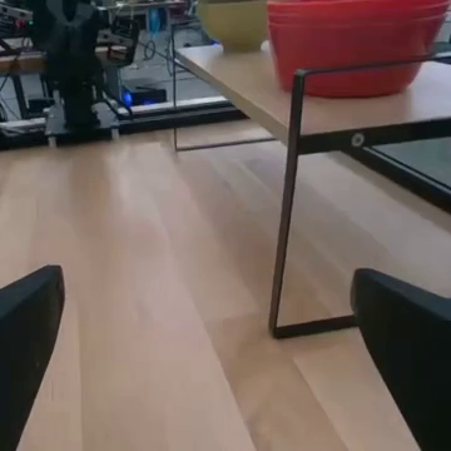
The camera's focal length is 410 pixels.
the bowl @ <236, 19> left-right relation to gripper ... Right
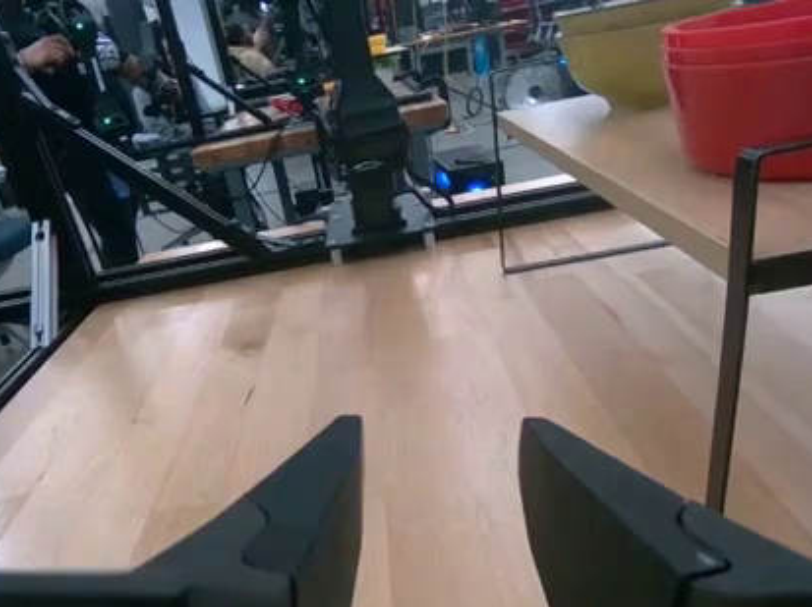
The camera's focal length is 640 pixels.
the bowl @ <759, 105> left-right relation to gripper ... Right
